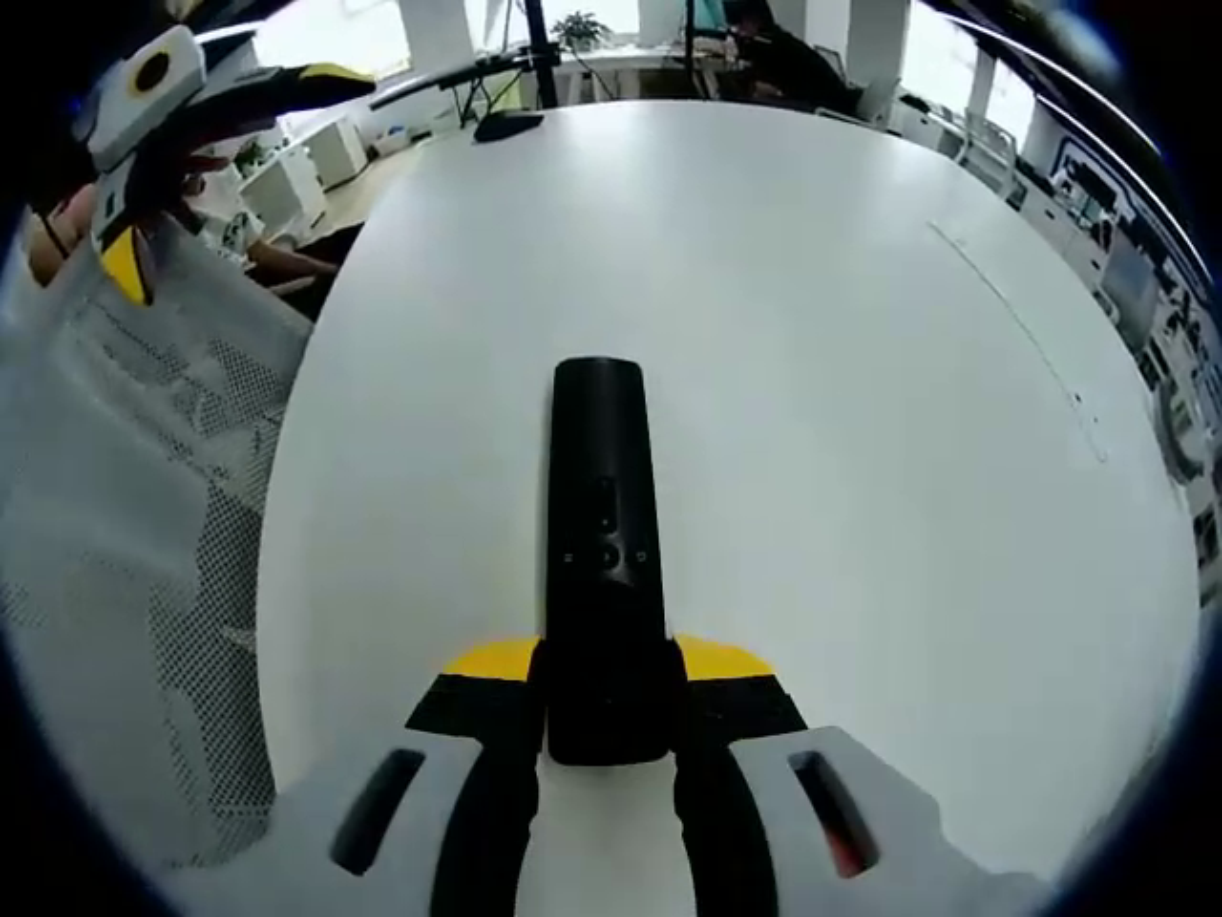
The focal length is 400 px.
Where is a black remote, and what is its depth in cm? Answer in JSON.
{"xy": [608, 654], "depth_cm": 10.9}
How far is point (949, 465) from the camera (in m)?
0.146
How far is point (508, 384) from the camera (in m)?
0.185
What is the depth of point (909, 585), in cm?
12.3
